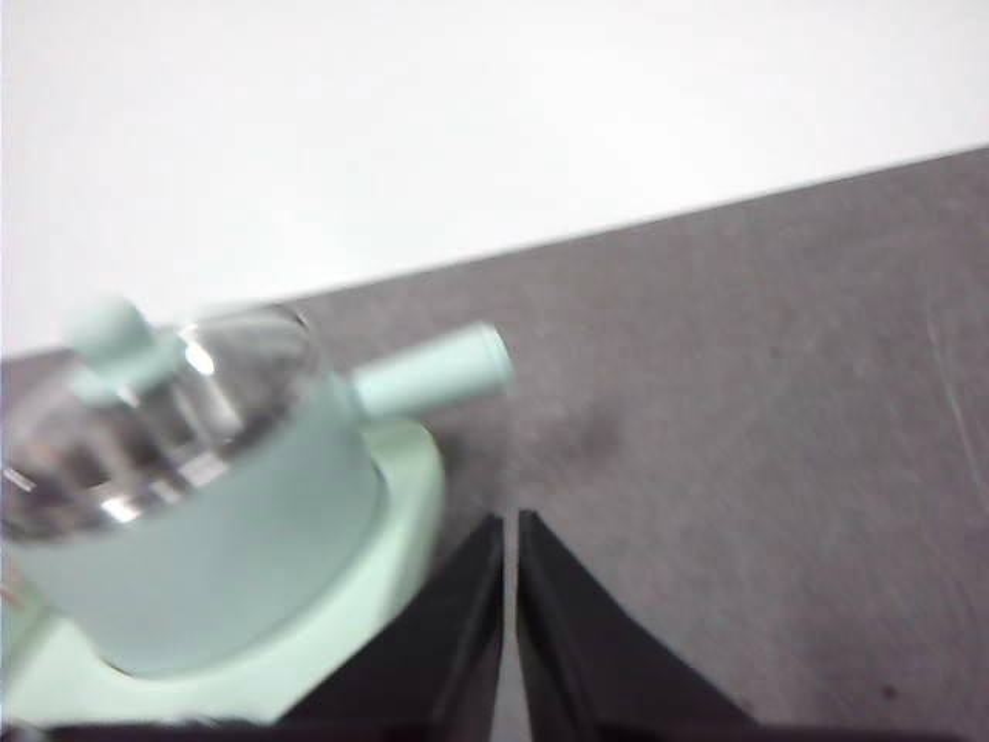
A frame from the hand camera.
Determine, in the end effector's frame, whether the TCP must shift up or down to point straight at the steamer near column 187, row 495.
Down.
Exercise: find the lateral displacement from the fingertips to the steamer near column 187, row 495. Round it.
12 centimetres left.
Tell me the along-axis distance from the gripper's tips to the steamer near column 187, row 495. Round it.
Approx. 12 centimetres.
